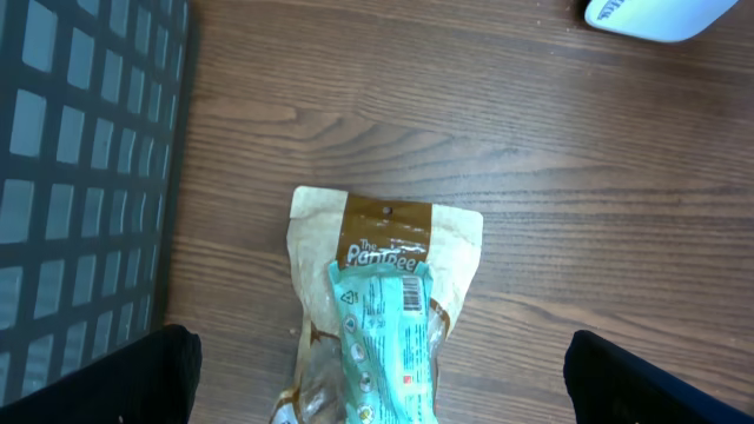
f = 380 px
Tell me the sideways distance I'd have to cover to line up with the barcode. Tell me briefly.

Something like 2.5 centimetres to the right.

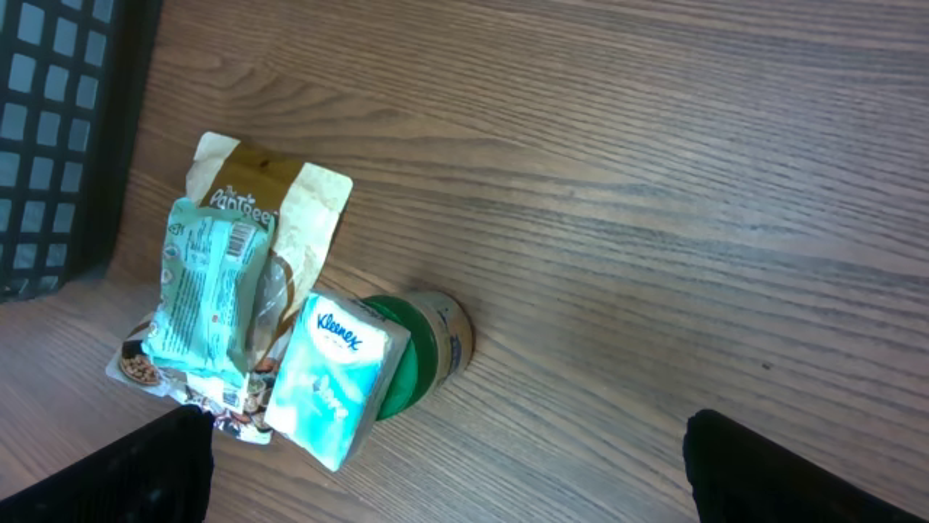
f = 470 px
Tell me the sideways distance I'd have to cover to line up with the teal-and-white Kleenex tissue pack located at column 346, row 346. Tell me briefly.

Something like 5.5 centimetres to the left.

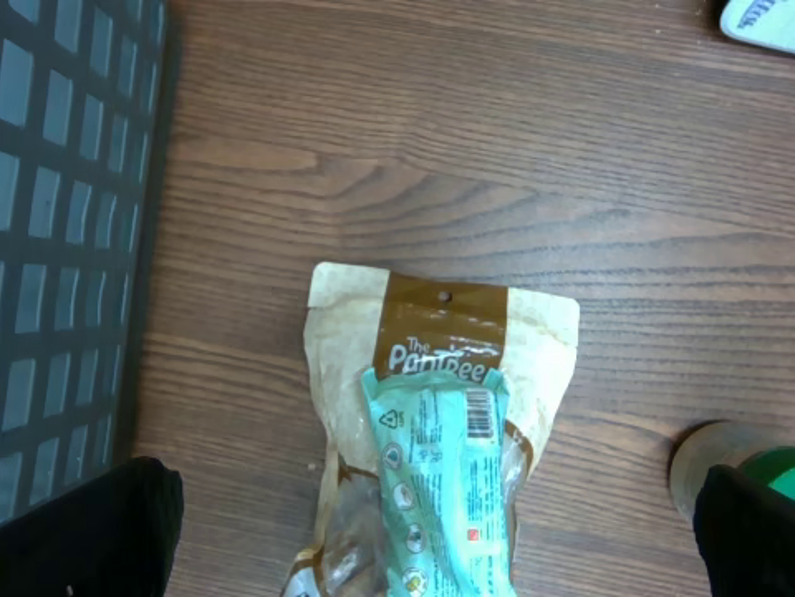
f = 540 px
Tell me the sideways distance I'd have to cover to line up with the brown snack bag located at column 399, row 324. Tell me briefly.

Something like 1.7 centimetres to the left.

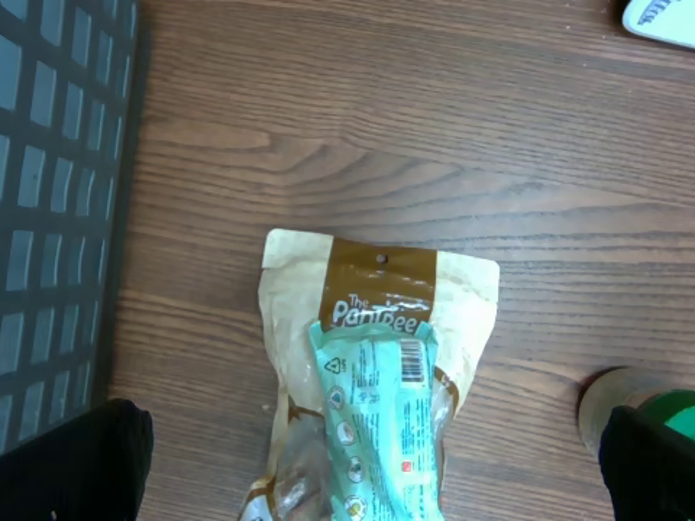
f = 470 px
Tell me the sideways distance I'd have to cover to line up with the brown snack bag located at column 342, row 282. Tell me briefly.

Something like 1.7 centimetres to the left.

